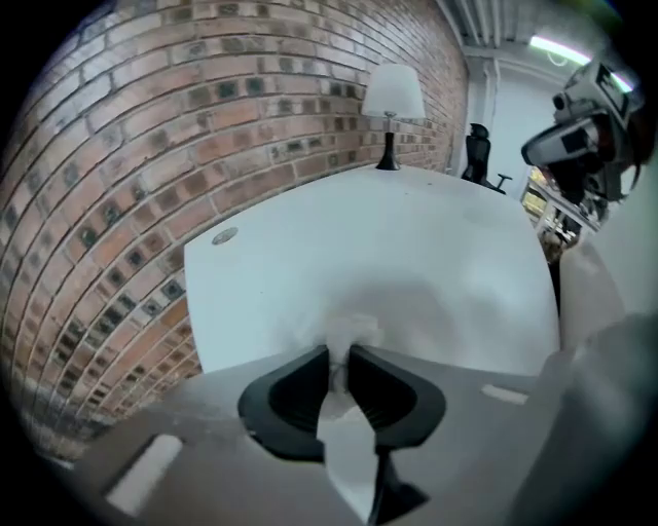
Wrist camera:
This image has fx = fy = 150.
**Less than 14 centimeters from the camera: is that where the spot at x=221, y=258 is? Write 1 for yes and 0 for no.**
0

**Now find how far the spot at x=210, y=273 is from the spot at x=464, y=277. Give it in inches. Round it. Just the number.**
13

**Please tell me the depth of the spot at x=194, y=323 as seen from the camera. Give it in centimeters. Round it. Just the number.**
14

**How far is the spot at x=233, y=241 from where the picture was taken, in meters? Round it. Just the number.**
0.25

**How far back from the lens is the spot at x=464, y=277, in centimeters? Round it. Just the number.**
15

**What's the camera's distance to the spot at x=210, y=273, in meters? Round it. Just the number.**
0.20

